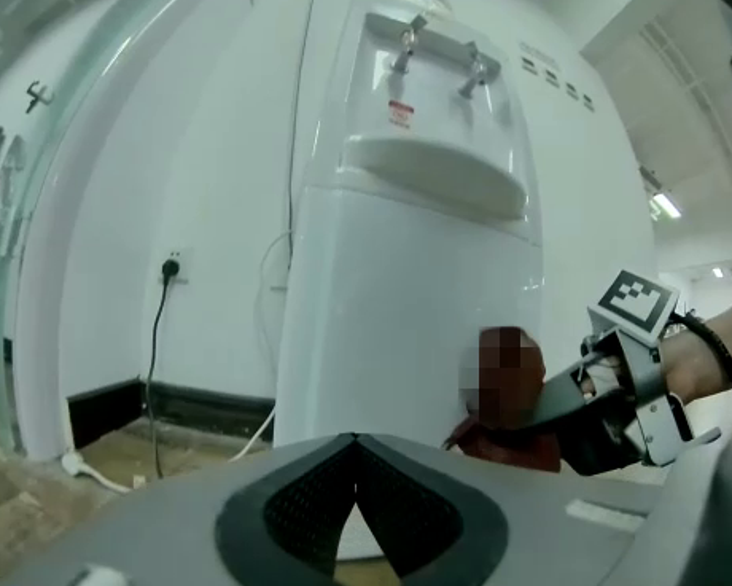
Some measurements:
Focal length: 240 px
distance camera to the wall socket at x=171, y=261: 45.7 centimetres
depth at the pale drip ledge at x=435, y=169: 22.5 centimetres
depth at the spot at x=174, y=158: 47.6 centimetres
